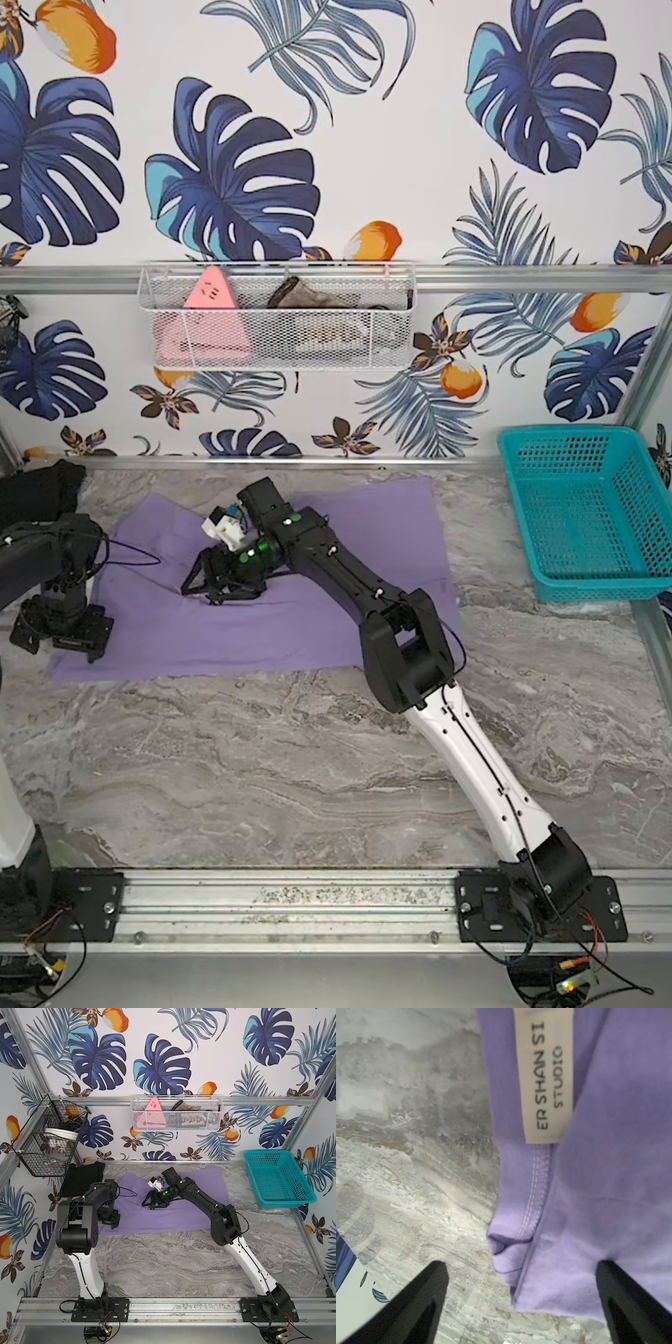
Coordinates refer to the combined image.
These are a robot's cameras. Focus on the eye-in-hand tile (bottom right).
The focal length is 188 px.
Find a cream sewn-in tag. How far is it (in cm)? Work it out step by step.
Position in the image: (543, 1074)
Edges: (519, 1076), (573, 1076)
Span in pixels = 573 - 519 = 54 px
Real span ≈ 1.8 cm
Distance = focal length × real span / span in pixels = 188 × 1.8 / 54 = 6.3 cm
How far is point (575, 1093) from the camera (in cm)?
6.5
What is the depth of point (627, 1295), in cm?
6.8
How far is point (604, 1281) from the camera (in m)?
0.087
